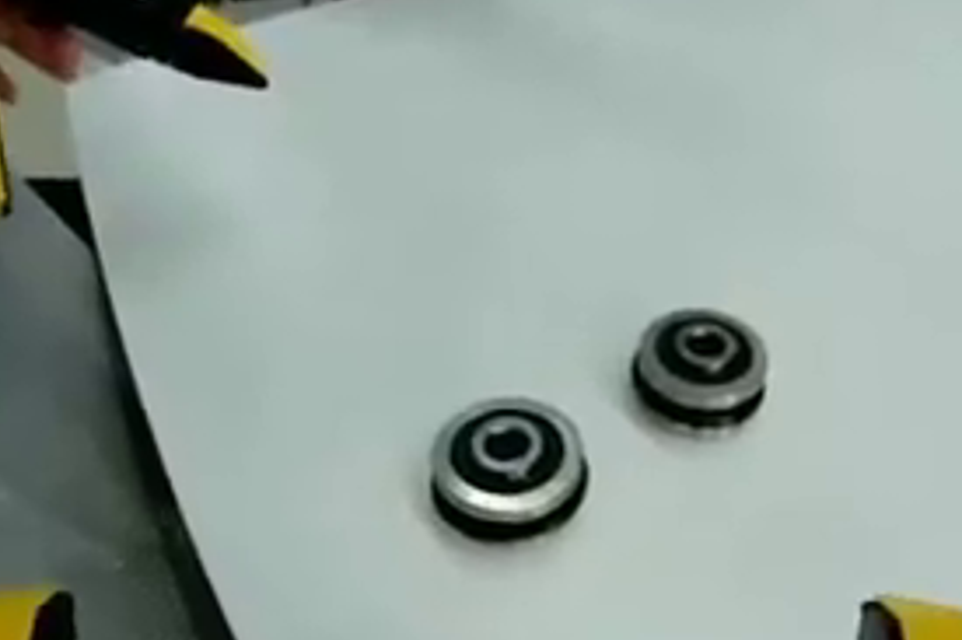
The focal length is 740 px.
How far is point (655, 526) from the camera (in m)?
0.19
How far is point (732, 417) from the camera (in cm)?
21.5
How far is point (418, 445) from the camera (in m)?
0.22
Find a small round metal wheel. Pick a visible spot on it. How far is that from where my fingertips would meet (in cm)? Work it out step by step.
Where the fingertips would meet: pixel (490, 580), depth ~ 12.5 cm
Small round metal wheel: pixel (505, 456), depth ~ 19.7 cm
Forward = object depth - fingertip depth = 19.7 - 12.5 = 7.2 cm
Right of the fingertips ~ 0.6 cm
Down from the fingertips ~ -0.3 cm
Total distance = sqrt(forward**2 + right**2 + down**2) = sqrt(7.2**2 + 0.6**2 + (-0.3)**2) = 7.2 cm
